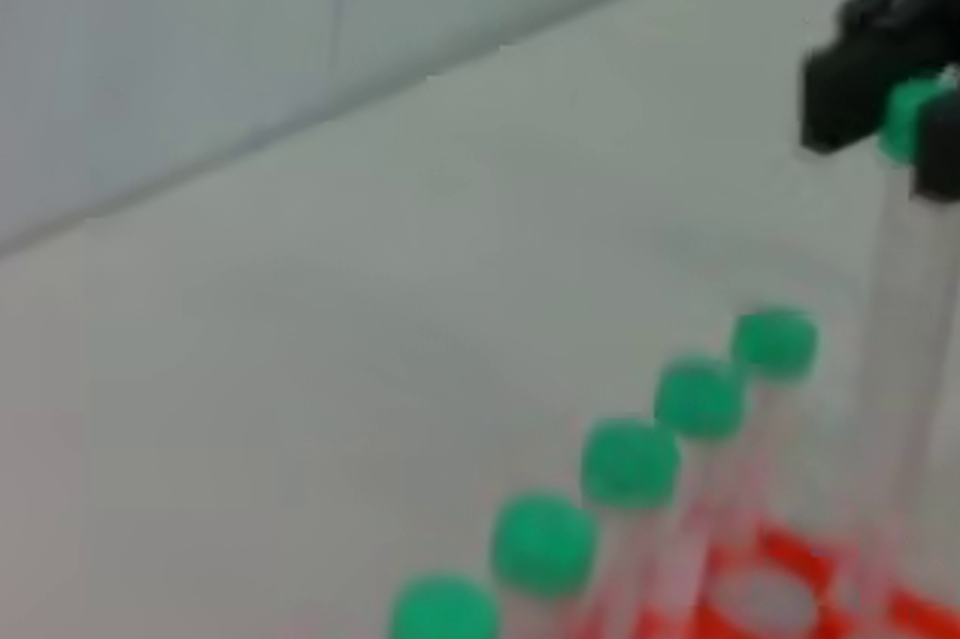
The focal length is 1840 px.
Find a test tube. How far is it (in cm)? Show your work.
Pixel: (928, 237)
Edge pixels: (865, 344), (946, 353)
Size in pixels = sqrt((946 - 865)^2 + (353 - 344)^2) = 81 px
Physical size ≈ 2.0 cm
Distance from the camera = focal length * physical size / size in pixels = 1840 * 2.0 / 81 = 45.4 cm
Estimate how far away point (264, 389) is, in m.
0.619
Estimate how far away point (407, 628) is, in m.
0.343
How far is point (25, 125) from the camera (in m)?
0.666
